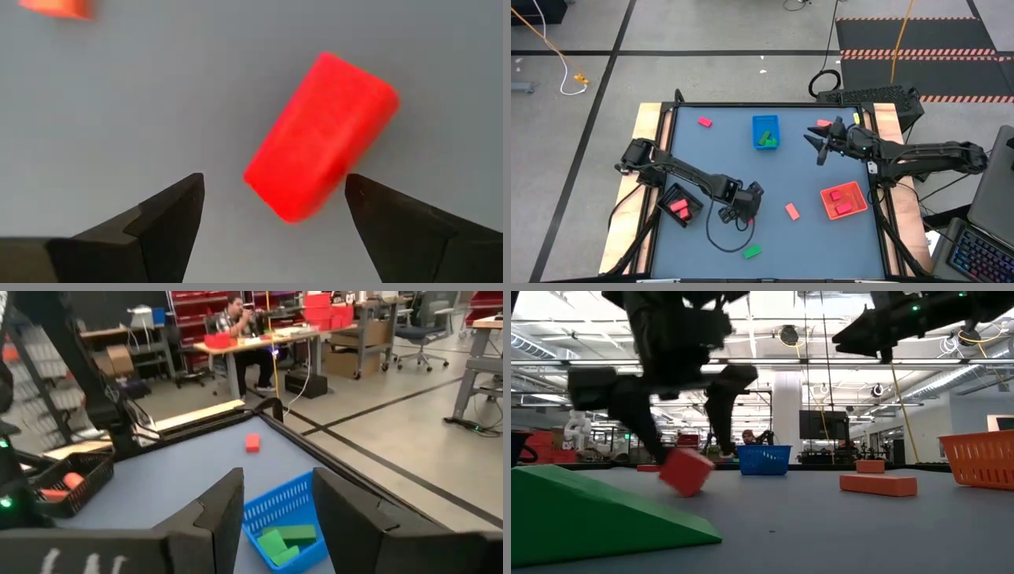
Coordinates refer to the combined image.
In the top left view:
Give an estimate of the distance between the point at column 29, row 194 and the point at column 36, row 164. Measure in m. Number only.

0.026

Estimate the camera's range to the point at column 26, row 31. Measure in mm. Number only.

170

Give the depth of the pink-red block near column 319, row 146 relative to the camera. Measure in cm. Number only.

10.2

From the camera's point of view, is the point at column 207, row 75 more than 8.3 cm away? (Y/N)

Y

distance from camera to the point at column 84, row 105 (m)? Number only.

0.166

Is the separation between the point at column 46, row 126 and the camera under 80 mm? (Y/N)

N

